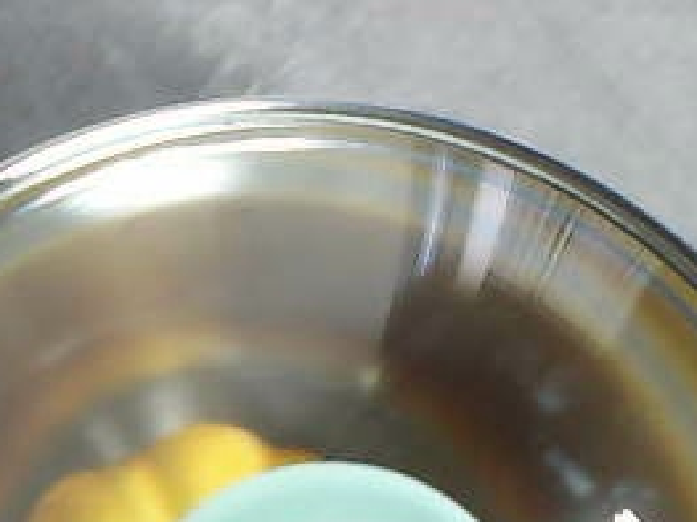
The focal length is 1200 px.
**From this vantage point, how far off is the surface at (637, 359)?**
172 millimeters from the camera.

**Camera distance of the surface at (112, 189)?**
Around 164 millimeters.

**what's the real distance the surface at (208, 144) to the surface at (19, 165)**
It comes to 25 millimeters.

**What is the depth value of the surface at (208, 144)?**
Its depth is about 167 millimeters.

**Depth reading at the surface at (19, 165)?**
Somewhere near 162 millimeters.

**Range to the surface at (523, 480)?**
I'd say 175 millimeters.

